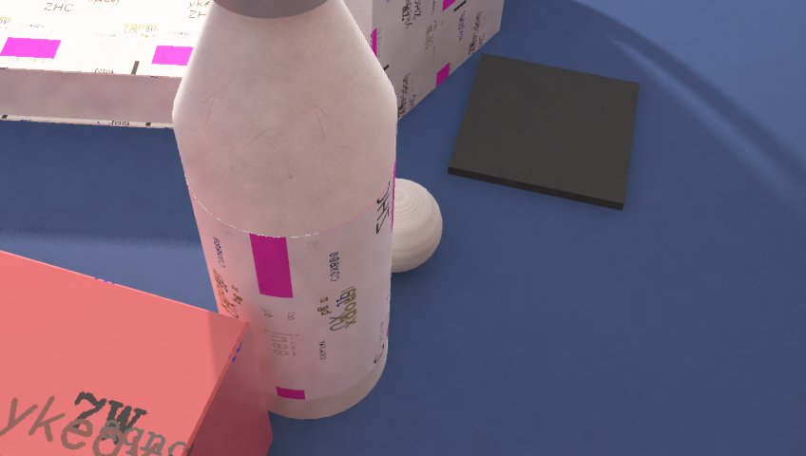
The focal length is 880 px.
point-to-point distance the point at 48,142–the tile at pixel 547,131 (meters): 0.211
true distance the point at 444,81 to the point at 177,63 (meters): 0.119
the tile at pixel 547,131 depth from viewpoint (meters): 0.376
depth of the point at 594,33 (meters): 0.423
